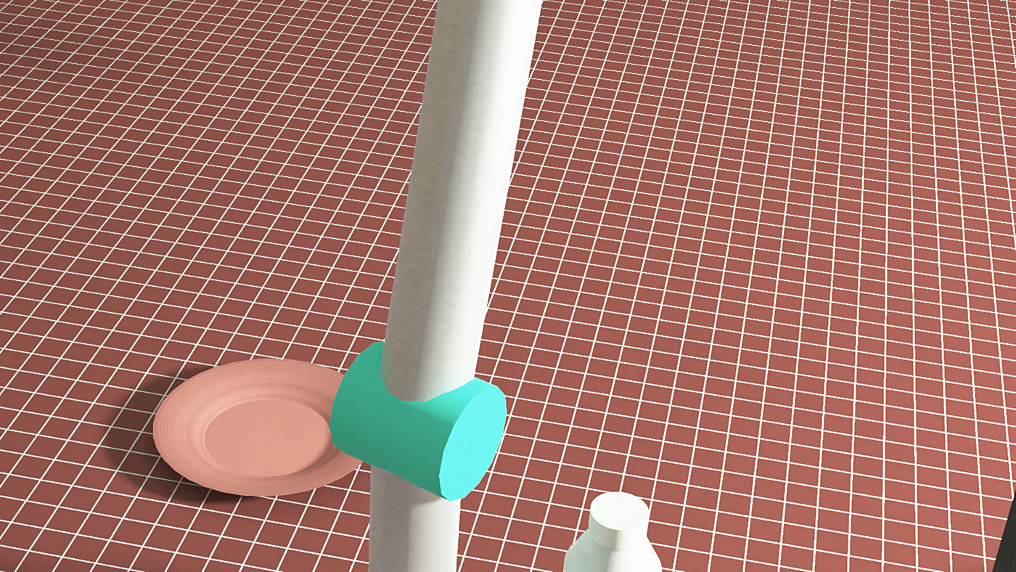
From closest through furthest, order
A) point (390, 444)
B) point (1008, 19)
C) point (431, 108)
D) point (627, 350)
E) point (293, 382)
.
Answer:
point (431, 108)
point (390, 444)
point (293, 382)
point (627, 350)
point (1008, 19)

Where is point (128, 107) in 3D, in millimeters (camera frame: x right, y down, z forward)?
(-331, -156, 1468)

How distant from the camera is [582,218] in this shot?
53.33 inches

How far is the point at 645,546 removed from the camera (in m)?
0.868

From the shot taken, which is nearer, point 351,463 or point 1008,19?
point 351,463

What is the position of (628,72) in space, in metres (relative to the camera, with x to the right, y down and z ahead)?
(0.114, -0.202, 1.591)

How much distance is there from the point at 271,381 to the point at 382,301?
13.7cm

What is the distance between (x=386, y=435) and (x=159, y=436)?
304 mm

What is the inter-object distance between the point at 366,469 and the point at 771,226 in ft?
1.484

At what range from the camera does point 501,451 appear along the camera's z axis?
1093mm

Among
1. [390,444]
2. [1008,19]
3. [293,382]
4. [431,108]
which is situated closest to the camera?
[431,108]

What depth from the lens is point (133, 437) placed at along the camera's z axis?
1.083 meters

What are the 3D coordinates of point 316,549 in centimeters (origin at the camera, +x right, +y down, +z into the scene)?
(-11.4, 15.7, 100.4)

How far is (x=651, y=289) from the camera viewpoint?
127.0 centimetres

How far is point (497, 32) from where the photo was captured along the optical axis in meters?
0.734

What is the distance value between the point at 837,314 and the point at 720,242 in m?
0.124

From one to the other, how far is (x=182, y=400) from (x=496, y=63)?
0.447 m

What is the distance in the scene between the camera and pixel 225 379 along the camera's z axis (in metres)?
1.121

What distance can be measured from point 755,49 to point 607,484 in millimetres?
705

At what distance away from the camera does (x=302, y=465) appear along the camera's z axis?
3.486 feet

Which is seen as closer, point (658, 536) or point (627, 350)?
point (658, 536)

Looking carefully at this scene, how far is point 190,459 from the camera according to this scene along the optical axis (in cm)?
104.9
